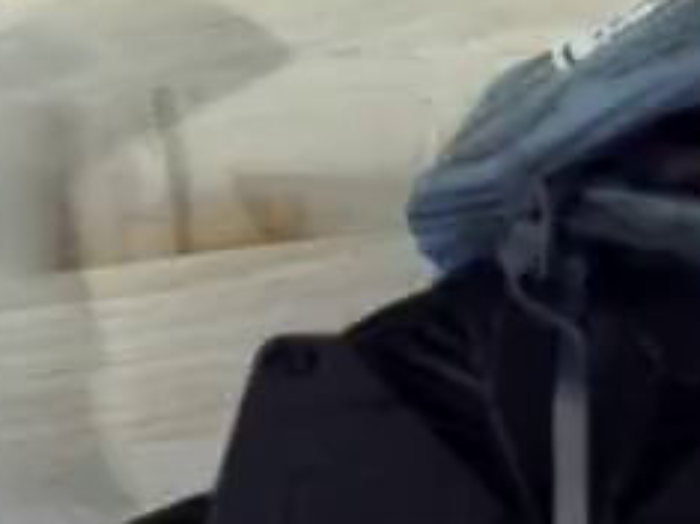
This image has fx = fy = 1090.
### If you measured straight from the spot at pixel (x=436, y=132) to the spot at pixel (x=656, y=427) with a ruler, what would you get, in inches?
Best guess: 6.0 in.

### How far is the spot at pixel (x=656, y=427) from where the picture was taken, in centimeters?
Maybe 13.5 cm.

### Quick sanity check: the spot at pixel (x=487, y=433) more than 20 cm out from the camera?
no

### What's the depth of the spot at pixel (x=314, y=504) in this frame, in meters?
Depth: 0.129 m.

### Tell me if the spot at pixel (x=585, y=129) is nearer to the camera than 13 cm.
no

